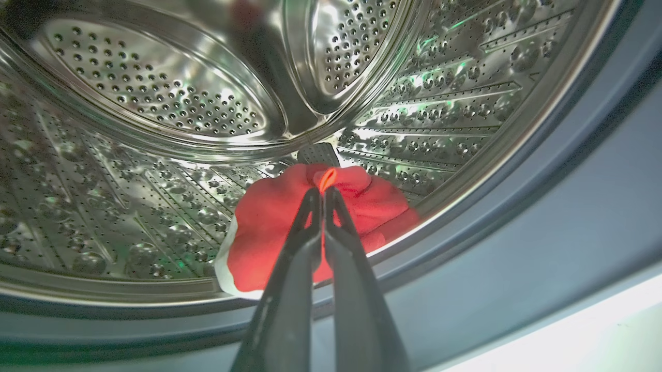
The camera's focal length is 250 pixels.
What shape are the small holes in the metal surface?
The small holes are round.
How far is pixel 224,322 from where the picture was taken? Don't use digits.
Eighteen centimetres.
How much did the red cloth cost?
I can't tell from the photo how much the red cloth cost.
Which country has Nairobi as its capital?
Nairobi is the capital of Kenya.
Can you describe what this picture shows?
A dark gripper reaches into a shiny, perforated metal drum, like that of a washing machine or dryer, where a bunched-up red cloth with some white lies at the bottom.
